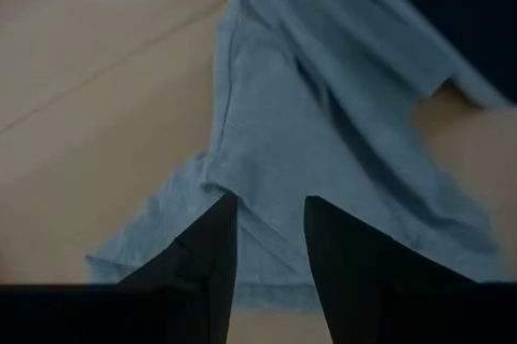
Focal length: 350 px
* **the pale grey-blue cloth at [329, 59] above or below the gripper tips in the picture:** above
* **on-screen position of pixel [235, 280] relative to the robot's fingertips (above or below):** below
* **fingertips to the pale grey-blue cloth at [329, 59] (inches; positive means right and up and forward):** 1.3, 1.6, 3.1
